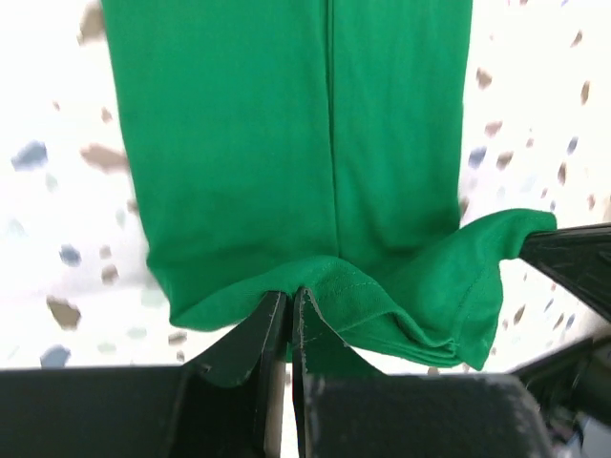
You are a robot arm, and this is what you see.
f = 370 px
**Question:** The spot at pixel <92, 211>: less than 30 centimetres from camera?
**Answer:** Yes

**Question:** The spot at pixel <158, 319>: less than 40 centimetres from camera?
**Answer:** Yes

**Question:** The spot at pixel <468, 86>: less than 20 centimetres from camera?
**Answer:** No

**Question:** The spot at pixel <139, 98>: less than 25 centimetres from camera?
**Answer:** Yes

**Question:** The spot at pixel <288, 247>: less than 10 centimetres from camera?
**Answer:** No

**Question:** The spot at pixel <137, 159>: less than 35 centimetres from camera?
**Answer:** Yes

